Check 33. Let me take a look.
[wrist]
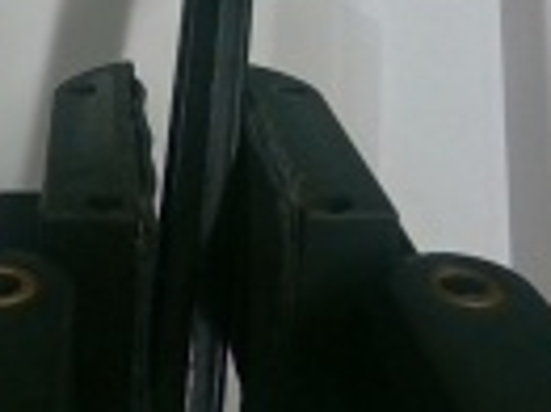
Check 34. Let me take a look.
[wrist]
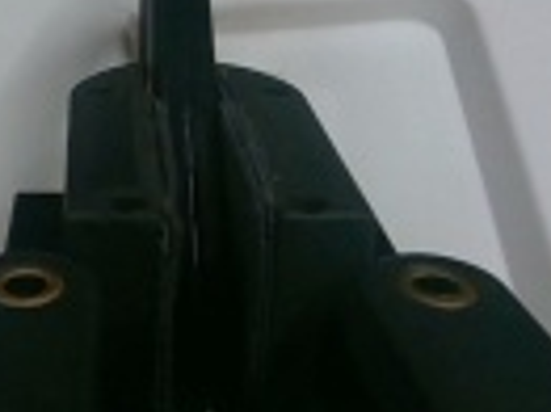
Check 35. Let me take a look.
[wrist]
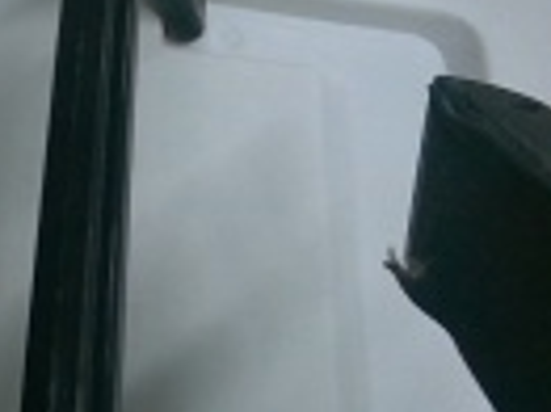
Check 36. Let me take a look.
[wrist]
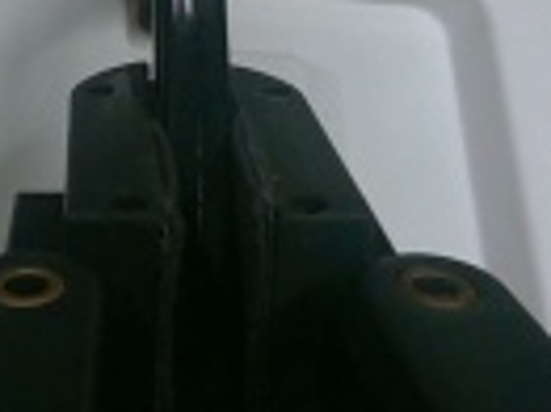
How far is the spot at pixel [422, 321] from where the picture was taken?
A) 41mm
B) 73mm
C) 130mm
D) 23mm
B)

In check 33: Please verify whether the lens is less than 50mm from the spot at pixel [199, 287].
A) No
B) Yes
A)

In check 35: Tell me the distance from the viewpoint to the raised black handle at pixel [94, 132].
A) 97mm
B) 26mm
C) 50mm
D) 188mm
A)

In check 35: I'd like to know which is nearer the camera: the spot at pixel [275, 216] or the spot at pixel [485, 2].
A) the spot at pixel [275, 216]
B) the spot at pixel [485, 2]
A)

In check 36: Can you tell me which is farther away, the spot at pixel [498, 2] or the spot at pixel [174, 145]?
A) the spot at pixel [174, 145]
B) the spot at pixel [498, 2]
B)

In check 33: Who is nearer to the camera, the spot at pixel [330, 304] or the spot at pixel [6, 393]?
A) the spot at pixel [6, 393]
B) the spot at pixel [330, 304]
A)

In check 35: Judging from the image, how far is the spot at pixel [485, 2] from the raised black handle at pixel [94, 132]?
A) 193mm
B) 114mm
B)

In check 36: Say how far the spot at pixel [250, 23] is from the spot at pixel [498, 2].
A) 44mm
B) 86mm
A)

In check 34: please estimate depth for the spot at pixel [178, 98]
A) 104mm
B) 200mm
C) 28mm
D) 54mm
A)

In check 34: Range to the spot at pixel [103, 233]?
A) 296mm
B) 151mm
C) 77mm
C)

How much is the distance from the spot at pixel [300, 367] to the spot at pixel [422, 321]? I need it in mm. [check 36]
14mm

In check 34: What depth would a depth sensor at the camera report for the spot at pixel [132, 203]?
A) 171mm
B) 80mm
B)

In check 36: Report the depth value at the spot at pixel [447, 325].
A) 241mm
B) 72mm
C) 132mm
B)

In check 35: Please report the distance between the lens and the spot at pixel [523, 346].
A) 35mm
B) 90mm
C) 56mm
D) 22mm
B)

